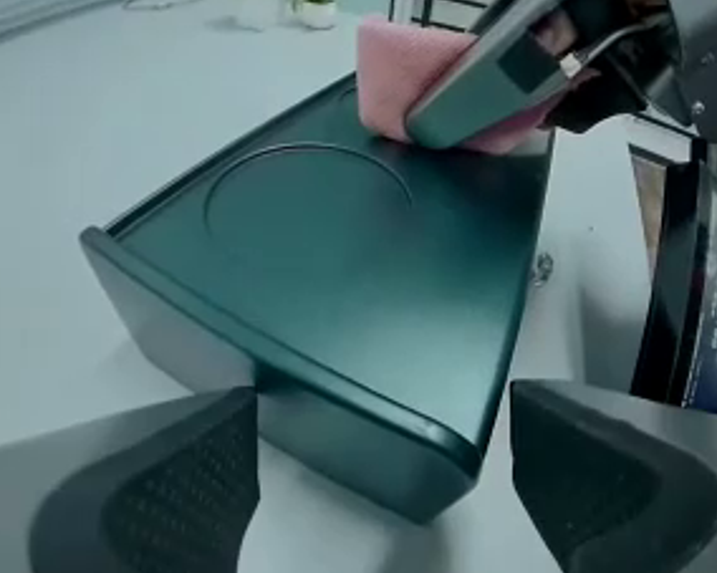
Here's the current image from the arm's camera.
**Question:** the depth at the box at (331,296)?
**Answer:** Its depth is about 0.117 metres.

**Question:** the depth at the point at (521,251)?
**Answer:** Its depth is about 0.131 metres.

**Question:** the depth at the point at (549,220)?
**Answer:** Its depth is about 0.249 metres.

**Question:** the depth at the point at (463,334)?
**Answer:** Its depth is about 0.110 metres.

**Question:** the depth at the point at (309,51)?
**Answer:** Its depth is about 0.431 metres.

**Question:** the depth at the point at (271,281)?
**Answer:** Its depth is about 0.120 metres.

